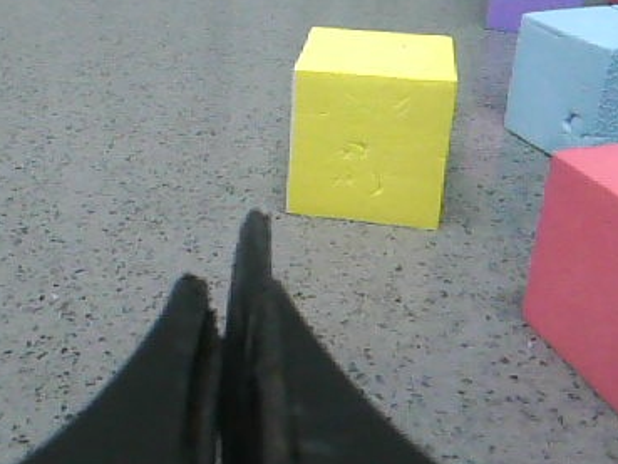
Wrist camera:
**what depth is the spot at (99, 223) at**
About 0.318 m.

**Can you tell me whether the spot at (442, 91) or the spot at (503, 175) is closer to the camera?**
The spot at (442, 91).

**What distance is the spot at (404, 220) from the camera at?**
About 0.327 m.

